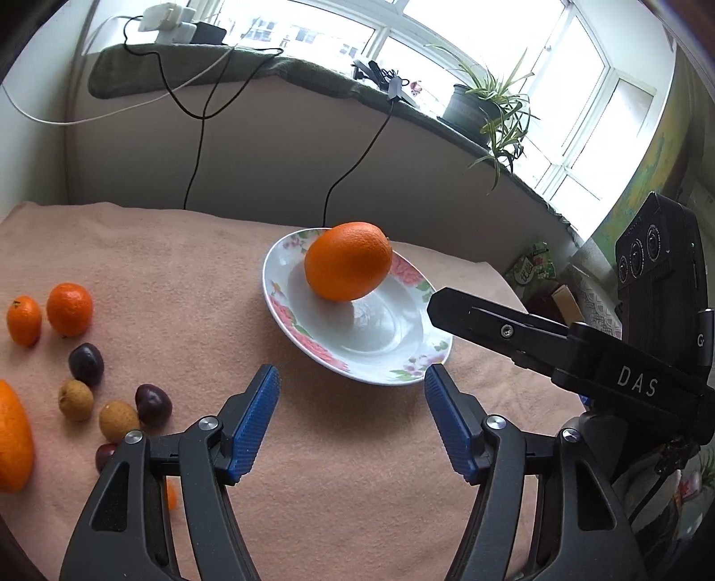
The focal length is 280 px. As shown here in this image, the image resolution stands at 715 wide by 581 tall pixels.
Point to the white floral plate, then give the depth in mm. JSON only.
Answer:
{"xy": [402, 353], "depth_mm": 224}

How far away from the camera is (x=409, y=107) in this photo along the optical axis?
0.37 m

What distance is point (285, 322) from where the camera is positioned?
179 mm

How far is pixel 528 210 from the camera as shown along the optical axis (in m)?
0.63

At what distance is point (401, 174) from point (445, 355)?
363 mm

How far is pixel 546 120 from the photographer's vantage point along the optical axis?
116.3cm

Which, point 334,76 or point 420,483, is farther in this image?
point 334,76

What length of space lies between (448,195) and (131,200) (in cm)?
60.1

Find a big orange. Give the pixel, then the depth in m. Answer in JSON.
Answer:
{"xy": [347, 262], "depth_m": 0.208}

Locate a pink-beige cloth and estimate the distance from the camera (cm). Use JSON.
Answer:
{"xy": [349, 501], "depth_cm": 13.3}

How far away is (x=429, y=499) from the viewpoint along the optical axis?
148 mm

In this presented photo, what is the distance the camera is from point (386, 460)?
162 millimetres

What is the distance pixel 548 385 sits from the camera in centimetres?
30.7

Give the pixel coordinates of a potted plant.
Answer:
[483, 107]

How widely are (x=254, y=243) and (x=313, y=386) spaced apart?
0.16 metres

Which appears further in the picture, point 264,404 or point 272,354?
point 272,354

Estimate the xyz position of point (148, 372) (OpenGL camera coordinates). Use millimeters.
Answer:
(-133, -49, -138)

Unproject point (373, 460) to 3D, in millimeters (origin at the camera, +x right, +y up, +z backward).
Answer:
(14, -108, -160)

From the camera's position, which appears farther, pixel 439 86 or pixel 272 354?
pixel 439 86

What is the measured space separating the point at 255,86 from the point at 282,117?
6.4 centimetres

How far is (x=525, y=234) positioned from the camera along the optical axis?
70.6 centimetres
